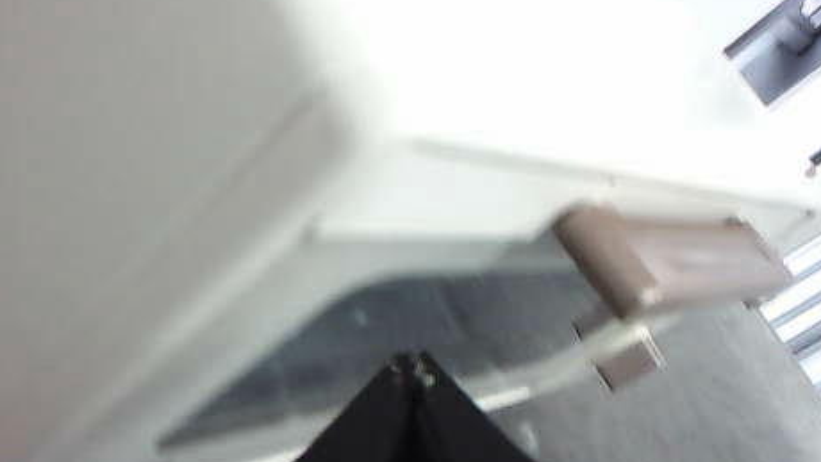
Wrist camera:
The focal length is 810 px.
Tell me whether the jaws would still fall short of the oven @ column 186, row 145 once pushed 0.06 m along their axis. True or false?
false
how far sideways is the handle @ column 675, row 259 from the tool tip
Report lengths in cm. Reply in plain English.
I need to move sideways to line up with the handle @ column 675, row 259, and the move is 6.4 cm right.
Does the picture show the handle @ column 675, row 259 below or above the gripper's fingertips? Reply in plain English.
The handle @ column 675, row 259 appears above the gripper's fingertips in the picture.
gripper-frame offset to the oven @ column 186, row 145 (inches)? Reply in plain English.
The TCP reaches the oven @ column 186, row 145 after a tool-frame translation of 1.5 in left, 1.4 in up and 1.0 in forward.
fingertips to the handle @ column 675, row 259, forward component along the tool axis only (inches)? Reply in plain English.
Along the gripper's pointing direction, the handle @ column 675, row 259 lies ahead of the fingertips by 3.1 in.
